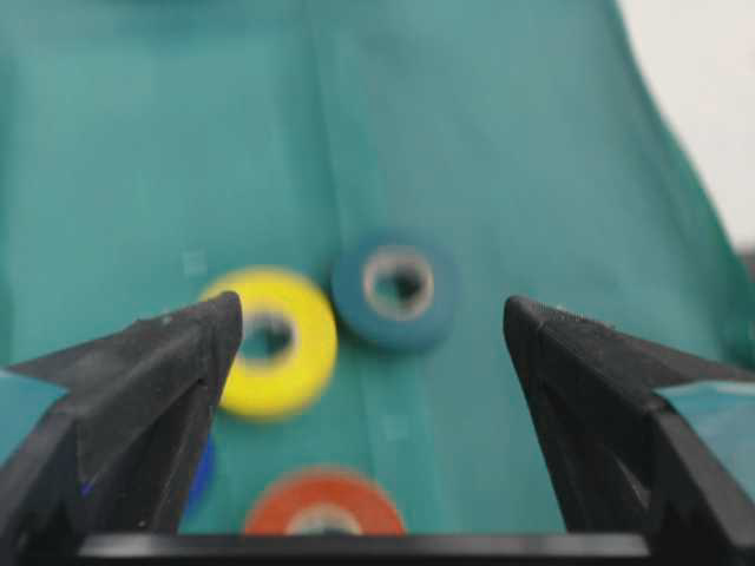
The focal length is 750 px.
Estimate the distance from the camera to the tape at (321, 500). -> Close to 35.0 cm.
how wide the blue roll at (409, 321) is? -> My estimate is 6.8 cm.
